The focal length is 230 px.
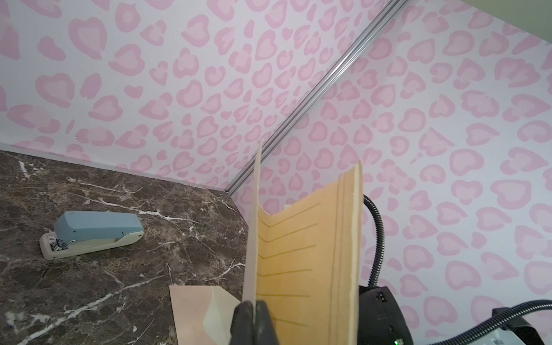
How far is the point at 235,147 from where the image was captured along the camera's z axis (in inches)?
32.61

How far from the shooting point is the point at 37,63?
1.166ft

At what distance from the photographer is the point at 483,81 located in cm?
71.5

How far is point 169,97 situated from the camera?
54.8 cm

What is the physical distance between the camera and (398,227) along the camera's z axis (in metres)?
0.73

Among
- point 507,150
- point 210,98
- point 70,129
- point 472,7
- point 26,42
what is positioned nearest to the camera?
point 26,42

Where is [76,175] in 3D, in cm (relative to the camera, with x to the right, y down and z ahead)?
(-41.5, 0.6, 44.4)

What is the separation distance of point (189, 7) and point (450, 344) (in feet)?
2.09

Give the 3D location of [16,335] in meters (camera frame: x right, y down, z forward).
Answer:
(-0.304, 0.179, 0.236)

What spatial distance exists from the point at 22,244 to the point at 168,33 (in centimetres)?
42.2

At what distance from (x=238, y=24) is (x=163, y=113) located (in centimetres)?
26.8

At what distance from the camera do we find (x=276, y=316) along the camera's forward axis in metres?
0.17

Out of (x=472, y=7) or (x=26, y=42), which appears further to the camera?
(x=472, y=7)

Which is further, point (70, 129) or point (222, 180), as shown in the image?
point (222, 180)

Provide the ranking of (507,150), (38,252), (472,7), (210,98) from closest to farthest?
(38,252), (210,98), (507,150), (472,7)

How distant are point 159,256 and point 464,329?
2.524 ft

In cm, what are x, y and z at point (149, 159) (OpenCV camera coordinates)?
(-35.9, -3.3, 62.6)

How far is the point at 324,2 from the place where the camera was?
2.186 ft

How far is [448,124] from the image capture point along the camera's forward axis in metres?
0.73

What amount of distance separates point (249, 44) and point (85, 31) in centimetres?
34.9

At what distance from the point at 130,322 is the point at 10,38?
0.45 m

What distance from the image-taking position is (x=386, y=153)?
2.558 feet
